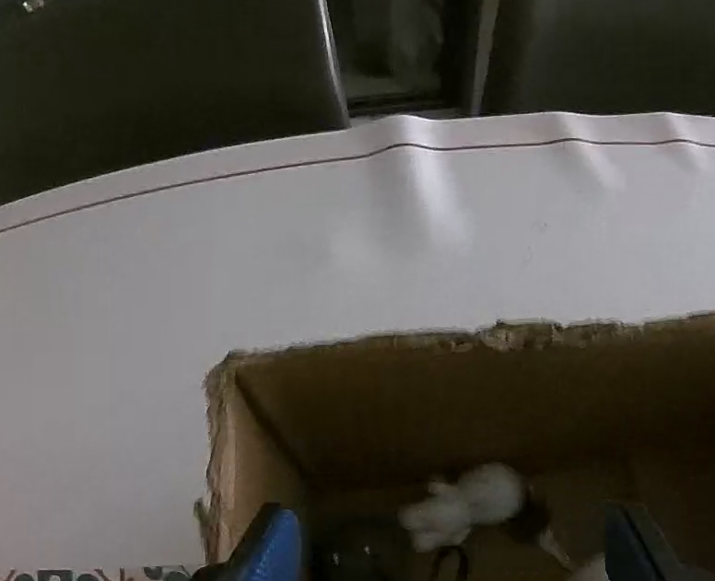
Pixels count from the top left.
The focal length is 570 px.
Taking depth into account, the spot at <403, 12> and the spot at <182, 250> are 1.273 m apart.
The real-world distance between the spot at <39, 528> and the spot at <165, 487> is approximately 0.092 m.
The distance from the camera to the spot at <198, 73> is 0.424 m.
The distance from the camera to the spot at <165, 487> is 0.285 m.
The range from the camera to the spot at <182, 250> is 0.373 m.
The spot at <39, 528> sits 0.277 m from the camera.
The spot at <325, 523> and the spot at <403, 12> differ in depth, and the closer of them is the spot at <325, 523>.
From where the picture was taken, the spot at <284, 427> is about 0.183 m away.
